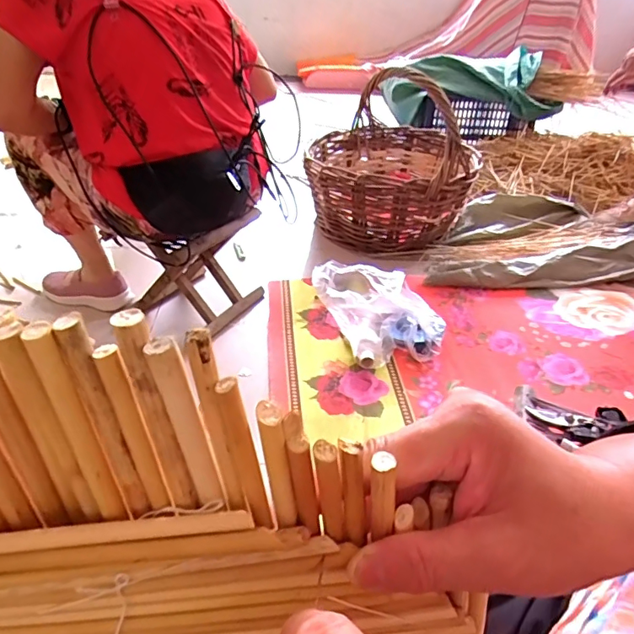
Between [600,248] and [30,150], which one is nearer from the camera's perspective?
[30,150]

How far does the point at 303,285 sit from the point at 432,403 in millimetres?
480

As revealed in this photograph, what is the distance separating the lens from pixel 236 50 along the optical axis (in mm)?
964

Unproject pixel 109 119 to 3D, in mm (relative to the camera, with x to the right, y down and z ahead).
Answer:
(-379, -360, 899)

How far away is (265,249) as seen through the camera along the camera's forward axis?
153.0 centimetres

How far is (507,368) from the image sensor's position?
1.112 meters

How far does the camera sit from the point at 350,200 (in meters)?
1.367

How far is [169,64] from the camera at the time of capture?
0.861 metres

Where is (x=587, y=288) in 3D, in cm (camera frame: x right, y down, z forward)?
(74.4, -7.8, 135.9)

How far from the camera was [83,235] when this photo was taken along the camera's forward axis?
1161 mm

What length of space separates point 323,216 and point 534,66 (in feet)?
3.279

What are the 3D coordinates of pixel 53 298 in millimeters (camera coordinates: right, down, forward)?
(-670, -46, 1255)

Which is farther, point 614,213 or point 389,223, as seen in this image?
point 614,213

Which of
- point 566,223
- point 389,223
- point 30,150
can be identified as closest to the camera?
point 30,150

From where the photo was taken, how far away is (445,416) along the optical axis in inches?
7.67

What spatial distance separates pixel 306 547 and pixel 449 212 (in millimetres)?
1347

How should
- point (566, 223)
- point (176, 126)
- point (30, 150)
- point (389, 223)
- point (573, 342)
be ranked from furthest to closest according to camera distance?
point (566, 223), point (389, 223), point (573, 342), point (30, 150), point (176, 126)

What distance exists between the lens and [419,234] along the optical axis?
1.420 m

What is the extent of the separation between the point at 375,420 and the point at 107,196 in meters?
0.679

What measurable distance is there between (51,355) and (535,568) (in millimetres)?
177

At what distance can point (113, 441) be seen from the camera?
0.546 feet

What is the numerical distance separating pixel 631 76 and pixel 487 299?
44.73 inches

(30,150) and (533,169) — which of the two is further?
(533,169)
